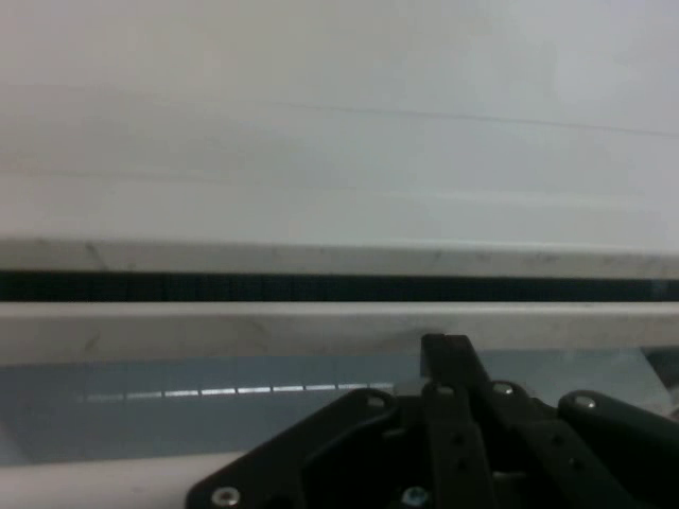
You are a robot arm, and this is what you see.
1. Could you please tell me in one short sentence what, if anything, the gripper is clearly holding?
The gripper does not appear to be holding anything.
2. What's the z-distance of point (323, 165) from the camera?
193 mm
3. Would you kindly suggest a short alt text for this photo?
Black gripper near white panels with a dark gap
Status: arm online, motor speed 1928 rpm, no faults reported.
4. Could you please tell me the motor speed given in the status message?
1928 rpm
5. distance from camera to the spot seen at (213, 330)?
176 mm
6. Which of these two is further from the camera: point (580, 34), point (108, 144)?
point (580, 34)
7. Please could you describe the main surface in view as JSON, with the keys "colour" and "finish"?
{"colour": "white", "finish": "smooth, with some scuffs"}
